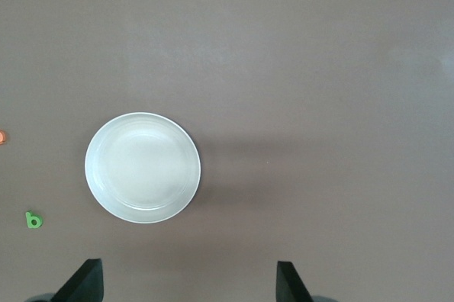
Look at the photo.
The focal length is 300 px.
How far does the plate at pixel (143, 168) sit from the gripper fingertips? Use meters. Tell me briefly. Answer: roughly 0.386 m
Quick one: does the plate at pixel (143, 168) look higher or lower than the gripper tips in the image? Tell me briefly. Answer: In the image, the plate at pixel (143, 168) appears higher than the gripper tips.
